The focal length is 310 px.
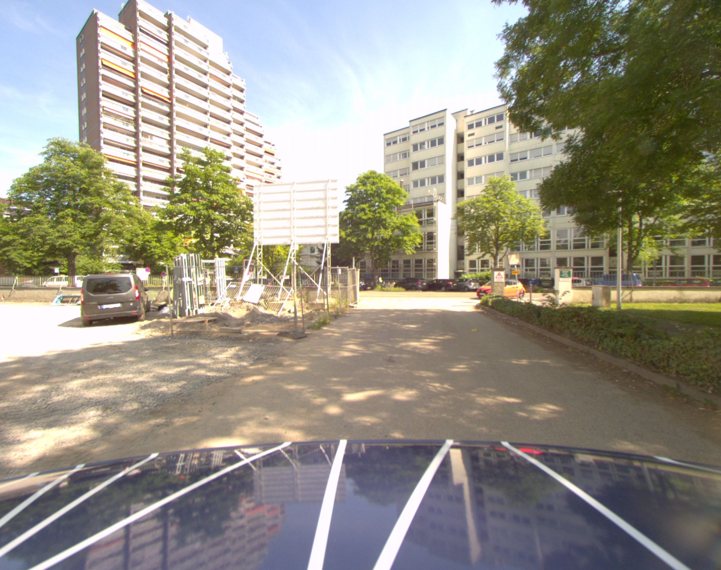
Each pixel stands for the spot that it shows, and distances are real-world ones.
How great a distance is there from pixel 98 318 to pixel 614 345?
1375 centimetres

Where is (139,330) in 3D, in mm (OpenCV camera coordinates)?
(-7423, 1500, 10125)

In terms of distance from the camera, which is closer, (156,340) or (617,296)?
(156,340)

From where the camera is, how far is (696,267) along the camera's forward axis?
132ft

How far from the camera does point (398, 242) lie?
3716 centimetres

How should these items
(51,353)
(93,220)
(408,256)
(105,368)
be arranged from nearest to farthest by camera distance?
(105,368)
(51,353)
(93,220)
(408,256)

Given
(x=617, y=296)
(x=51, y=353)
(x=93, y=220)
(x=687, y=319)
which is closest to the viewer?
(x=51, y=353)

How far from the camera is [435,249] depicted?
43.2 metres

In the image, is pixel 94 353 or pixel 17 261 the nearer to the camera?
pixel 94 353

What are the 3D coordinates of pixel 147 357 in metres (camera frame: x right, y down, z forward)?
(-4.93, 1.65, 6.97)

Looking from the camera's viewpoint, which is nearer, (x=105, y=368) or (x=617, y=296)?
(x=105, y=368)

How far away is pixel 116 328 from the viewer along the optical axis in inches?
421

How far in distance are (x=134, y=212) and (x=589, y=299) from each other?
34.3 m

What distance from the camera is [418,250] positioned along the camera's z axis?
45.3m

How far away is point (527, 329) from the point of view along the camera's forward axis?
907cm

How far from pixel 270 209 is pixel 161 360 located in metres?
12.5

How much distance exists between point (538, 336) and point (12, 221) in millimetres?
35684

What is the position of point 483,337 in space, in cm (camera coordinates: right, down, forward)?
(325, 140, 859)

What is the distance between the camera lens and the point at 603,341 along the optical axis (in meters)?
5.84

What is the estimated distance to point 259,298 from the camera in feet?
49.4

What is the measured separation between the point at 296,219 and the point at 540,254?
1527 inches

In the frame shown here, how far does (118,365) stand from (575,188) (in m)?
10.7

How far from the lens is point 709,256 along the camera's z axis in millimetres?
39574
